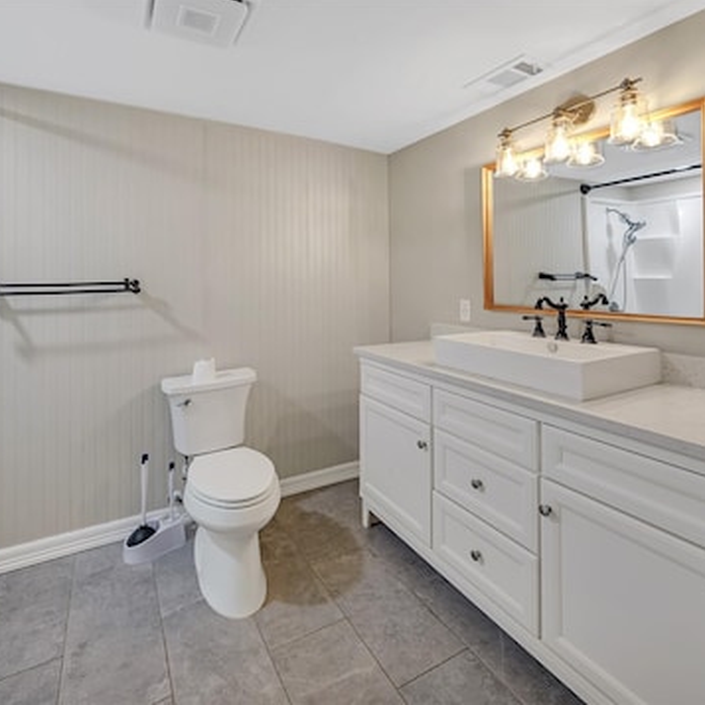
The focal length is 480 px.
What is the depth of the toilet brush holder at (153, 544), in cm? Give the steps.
Edges: (121, 551), (190, 523)
True span: about 34.2 cm
Span in pixels = sqrt((190 - 121)^2 + (551 - 523)^2) = 74 px
Depth = focal length * true span / span in pixels = 480 * 34.2 / 74 = 221.8 cm
